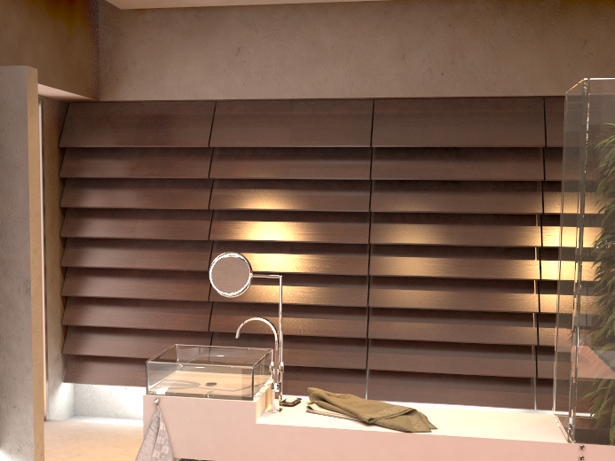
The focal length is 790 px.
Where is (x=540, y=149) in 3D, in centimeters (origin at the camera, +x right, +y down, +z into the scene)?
(134, -46, 458)

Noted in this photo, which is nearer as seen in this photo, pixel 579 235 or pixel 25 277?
pixel 579 235

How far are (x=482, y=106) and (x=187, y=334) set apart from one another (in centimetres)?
227

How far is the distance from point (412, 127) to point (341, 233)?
75 centimetres

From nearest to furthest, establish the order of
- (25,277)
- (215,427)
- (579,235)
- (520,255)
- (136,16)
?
1. (579,235)
2. (215,427)
3. (25,277)
4. (520,255)
5. (136,16)

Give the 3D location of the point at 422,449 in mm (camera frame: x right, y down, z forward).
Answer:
(400, 761, 2707)

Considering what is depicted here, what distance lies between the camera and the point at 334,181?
4.77 meters

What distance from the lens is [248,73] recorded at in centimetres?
481

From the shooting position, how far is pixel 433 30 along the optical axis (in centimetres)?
463

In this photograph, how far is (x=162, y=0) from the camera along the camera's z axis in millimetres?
4442

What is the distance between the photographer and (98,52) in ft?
16.2

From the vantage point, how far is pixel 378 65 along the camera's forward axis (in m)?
4.68

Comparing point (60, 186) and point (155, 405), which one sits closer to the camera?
point (155, 405)

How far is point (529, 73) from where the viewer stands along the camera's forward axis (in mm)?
4553

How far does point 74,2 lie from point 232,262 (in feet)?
7.58

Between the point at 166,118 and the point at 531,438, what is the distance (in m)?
3.13

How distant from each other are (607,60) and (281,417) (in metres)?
2.90

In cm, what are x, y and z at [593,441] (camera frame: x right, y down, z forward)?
(95, 70, 261)

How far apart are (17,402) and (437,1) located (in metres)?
3.16

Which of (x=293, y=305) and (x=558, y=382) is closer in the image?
(x=558, y=382)

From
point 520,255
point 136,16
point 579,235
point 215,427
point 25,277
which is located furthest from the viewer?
point 136,16

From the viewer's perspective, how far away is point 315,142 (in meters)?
4.69

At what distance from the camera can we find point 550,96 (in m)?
4.57
